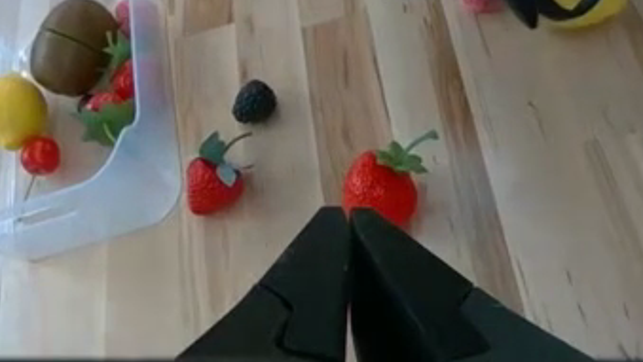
depth from camera for the kiwi seen at column 71, row 59
No need to be exact. Spell it out.
Thirty-nine centimetres.
How wide must the gripper open to fit around the kiwi seen at column 71, row 59? No need to be exact. Spell it out.
Five centimetres.
